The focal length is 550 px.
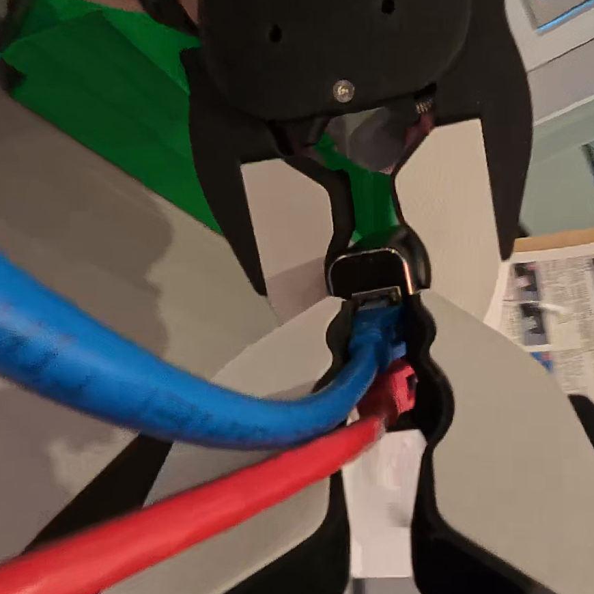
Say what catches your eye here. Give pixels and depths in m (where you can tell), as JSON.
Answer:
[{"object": "switch", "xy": [375, 268], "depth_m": 0.146}, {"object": "blue plug", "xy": [375, 329], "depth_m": 0.123}, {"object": "red cord", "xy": [74, 581]}]

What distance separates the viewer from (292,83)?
0.154 metres

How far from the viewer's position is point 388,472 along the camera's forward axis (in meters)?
0.542

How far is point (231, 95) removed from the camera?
16.0 centimetres

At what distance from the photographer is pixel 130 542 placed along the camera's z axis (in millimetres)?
60

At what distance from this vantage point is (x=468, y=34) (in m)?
0.142
